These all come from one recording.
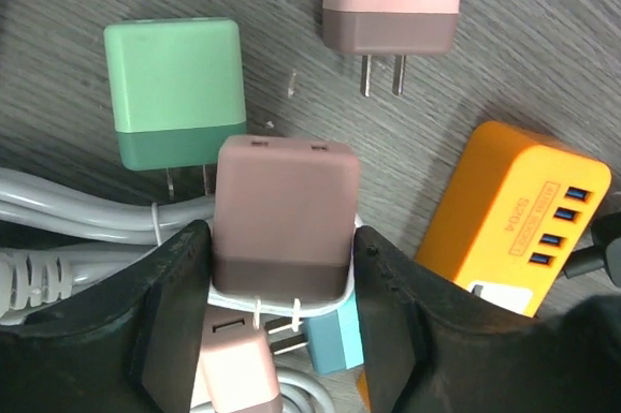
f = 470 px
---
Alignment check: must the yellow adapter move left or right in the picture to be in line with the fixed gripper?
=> left
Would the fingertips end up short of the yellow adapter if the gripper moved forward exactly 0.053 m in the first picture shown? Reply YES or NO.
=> NO.
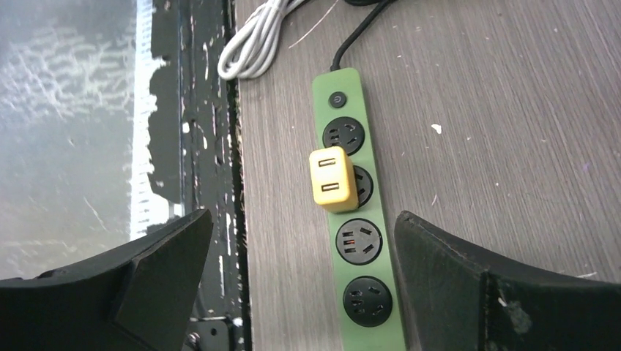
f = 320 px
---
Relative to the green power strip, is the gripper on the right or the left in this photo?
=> left
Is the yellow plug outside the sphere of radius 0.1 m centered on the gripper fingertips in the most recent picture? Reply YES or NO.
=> NO.
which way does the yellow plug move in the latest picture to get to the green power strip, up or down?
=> up
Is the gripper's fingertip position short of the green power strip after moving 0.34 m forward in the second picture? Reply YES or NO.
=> NO.
